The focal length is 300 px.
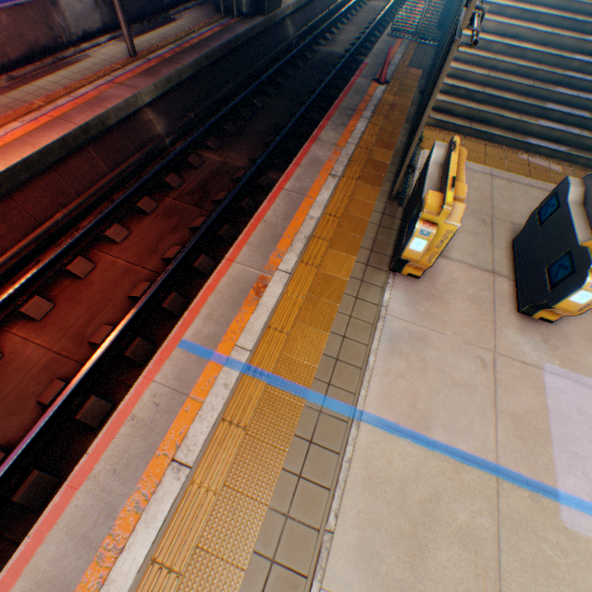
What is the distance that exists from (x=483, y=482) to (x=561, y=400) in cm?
160

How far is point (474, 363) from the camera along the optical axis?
153 inches

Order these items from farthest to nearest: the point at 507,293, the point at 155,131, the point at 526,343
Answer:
the point at 155,131 → the point at 507,293 → the point at 526,343

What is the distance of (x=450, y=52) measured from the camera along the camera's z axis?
3812mm

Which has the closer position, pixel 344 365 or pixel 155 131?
pixel 344 365

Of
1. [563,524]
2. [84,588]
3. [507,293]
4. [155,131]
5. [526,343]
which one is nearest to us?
[84,588]

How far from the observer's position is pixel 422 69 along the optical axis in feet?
32.4

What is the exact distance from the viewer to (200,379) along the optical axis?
138 inches

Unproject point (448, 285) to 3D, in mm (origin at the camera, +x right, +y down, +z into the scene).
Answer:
(2376, -166, 4621)

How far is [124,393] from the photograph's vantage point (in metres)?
4.51

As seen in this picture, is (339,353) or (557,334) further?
(557,334)

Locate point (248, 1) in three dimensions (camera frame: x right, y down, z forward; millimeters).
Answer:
(-1775, -10980, 11031)

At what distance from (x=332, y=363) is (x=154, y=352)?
3.04 meters

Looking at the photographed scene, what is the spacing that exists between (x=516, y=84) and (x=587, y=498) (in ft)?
28.2

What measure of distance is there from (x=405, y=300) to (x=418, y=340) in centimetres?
66

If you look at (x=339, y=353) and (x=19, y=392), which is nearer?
(x=339, y=353)

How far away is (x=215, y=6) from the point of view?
1184cm

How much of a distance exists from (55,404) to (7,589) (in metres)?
2.04

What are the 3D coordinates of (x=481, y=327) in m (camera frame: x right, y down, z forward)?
(2.65, 0.46, 4.23)

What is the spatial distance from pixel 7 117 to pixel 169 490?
320 inches

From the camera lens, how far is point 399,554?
2732mm

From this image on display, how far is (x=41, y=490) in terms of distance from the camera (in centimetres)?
371

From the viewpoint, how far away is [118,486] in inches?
113
